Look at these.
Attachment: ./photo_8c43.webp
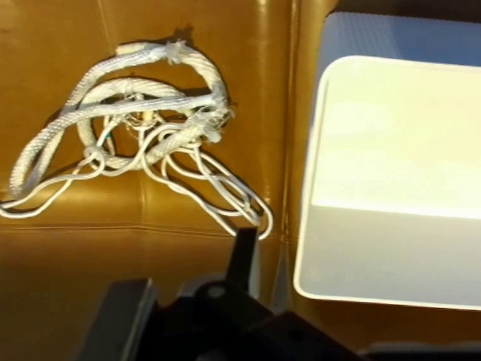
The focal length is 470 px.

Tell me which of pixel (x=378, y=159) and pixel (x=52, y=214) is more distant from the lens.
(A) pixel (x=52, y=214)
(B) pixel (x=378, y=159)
(A)
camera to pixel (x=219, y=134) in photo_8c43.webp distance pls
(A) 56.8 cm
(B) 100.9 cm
(A)
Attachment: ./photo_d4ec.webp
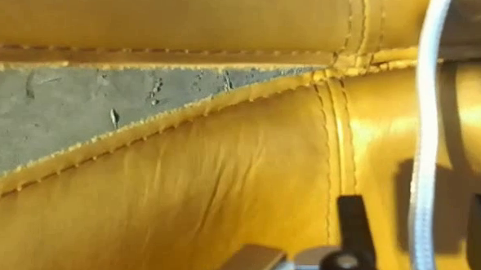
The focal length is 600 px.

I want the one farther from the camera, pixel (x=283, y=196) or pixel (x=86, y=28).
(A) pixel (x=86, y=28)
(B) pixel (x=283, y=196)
(B)
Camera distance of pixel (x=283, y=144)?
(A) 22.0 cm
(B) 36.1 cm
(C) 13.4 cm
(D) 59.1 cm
(A)
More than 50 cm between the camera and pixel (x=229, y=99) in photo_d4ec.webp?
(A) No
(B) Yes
(A)
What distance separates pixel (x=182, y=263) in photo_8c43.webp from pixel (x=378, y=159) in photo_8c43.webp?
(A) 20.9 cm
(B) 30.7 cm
(B)
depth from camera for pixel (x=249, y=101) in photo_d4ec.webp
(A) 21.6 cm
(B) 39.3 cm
(A)
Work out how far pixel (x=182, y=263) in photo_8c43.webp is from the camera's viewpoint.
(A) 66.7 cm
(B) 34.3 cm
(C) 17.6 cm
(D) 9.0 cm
(A)
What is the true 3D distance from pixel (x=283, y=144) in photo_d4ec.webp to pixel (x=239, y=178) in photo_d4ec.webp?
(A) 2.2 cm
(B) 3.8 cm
(A)
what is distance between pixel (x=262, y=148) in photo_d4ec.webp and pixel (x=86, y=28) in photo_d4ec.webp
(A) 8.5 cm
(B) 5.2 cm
(A)
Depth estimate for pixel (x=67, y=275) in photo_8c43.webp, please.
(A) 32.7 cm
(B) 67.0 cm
(B)
